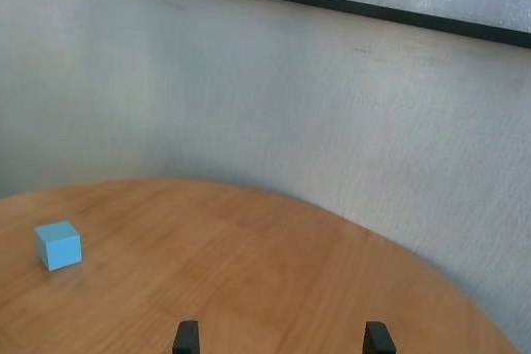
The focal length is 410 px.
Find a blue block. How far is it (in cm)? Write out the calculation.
Position in the image: (57, 239)
Opposite edges: (37, 250), (80, 239)
Span in pixels = √((80 - 37)² + (250 - 239)²) = 44 px
Real span ≈ 4.1 cm
Distance from the camera = focal length × real span / span in pixels = 410 × 4.1 / 44 = 38.2 cm
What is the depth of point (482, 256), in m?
0.446
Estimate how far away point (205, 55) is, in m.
0.598
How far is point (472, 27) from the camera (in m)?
0.359
